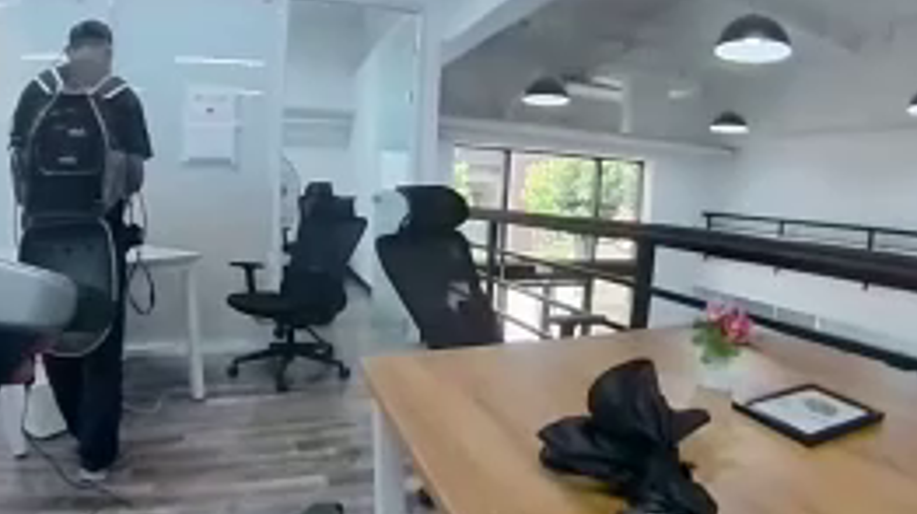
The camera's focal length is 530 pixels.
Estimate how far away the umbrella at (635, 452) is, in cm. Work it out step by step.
Actual size ≈ 11.8 cm
Edge pixels: (617, 496), (661, 393)
Size in the image = √((661 - 617)² + (496 - 393)²) = 112 px
Depth = focal length · actual size / size in the image = 530 · 11.8 / 112 = 55.8 cm
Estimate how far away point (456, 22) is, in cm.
336.5
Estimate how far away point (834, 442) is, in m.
0.644
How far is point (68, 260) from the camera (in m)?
1.264
